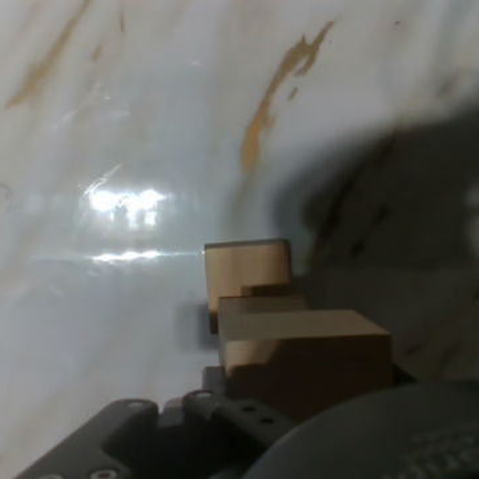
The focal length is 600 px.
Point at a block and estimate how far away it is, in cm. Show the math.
Position in the image: (248, 265)
Opposite edges: (208, 288), (289, 282)
Size in pixels = sqrt((289 - 208)**2 + (288 - 282)**2) = 81 px
True size ~ 4.4 cm
Distance = focal length * true size / size in pixels = 600 * 4.4 / 81 = 32.6 cm
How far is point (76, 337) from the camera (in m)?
0.396
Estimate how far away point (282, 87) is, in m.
0.390
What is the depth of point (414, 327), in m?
0.395
